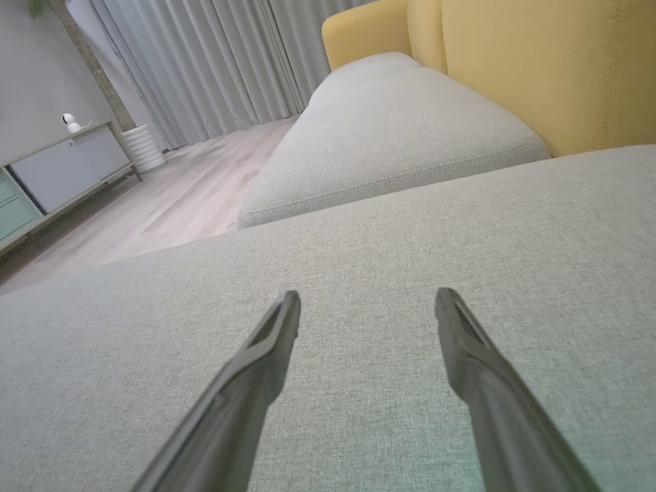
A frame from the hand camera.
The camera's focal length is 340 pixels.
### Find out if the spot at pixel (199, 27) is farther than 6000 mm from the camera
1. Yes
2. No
2

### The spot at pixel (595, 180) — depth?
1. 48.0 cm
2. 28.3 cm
2

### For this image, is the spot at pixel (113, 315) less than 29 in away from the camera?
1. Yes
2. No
1

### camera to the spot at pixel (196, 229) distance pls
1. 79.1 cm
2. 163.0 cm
2

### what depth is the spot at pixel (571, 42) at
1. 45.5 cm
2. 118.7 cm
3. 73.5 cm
1

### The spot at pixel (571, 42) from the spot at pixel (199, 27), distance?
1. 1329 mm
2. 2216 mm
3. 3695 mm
3

